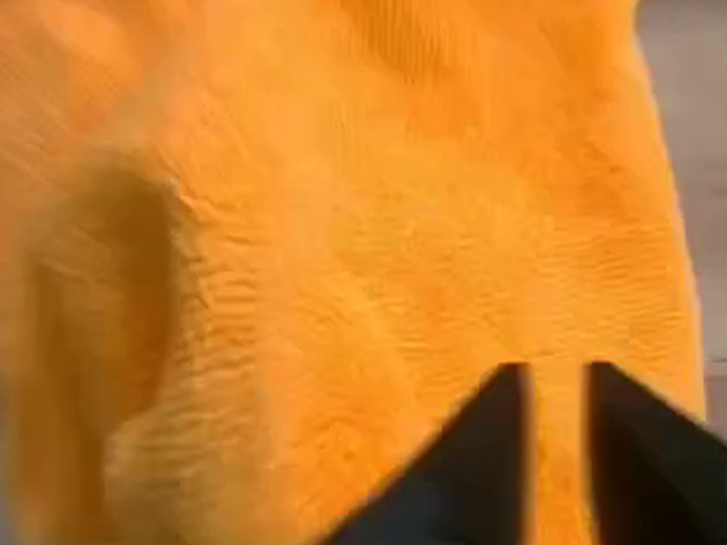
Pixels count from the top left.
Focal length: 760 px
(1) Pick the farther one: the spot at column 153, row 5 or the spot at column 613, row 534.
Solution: spot at column 153, row 5
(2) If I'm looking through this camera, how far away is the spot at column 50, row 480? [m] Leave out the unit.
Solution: 0.149
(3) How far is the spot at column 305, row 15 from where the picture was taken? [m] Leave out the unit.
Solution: 0.158
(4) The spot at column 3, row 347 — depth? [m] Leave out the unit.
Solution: 0.148
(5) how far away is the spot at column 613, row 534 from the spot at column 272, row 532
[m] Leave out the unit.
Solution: 0.065
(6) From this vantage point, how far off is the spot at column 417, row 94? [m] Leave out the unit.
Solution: 0.170
